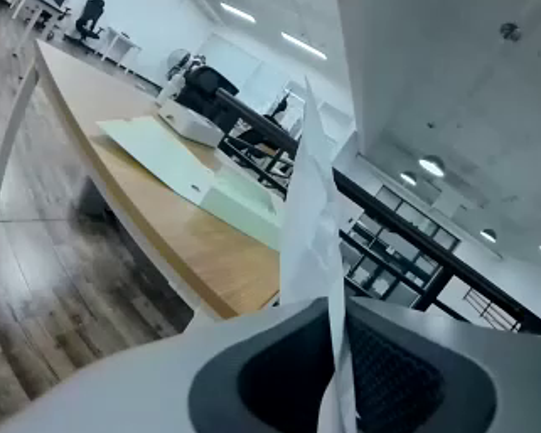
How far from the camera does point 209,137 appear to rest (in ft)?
3.849

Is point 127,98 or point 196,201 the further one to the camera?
point 127,98

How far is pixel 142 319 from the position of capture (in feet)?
4.161

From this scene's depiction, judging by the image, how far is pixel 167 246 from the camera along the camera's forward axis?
1.409 ft

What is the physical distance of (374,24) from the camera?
1884 millimetres

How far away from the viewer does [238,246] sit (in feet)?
1.878

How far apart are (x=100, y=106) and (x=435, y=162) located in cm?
500.3

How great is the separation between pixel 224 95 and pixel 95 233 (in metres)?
1.165

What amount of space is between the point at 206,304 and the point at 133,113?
789 mm

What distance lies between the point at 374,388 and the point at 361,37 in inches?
107.87

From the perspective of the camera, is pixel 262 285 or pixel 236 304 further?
pixel 262 285

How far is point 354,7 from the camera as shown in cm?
160.4

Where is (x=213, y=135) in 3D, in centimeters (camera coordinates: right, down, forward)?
(-27.9, -37.5, 117.8)

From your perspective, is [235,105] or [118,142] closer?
[118,142]

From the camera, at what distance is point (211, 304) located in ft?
1.329

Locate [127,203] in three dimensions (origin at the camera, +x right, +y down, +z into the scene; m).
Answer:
(-0.268, -0.019, 0.464)

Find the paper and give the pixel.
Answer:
(310, 211)

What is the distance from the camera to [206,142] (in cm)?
117.1
